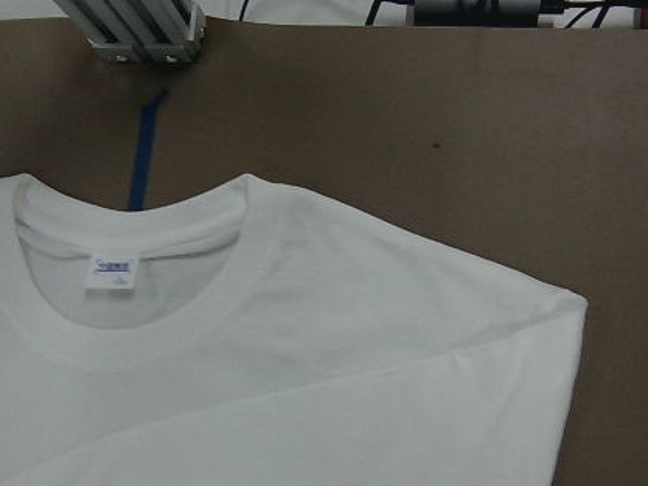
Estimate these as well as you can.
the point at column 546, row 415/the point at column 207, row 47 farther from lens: The point at column 207, row 47.
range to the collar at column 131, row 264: 45.0 centimetres.
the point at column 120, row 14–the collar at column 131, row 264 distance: 14.9 centimetres.
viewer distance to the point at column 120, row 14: 41.7 centimetres.
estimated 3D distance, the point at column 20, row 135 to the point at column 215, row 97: 13.1 centimetres.
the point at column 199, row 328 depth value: 43.7 centimetres.
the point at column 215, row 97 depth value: 46.4 centimetres.
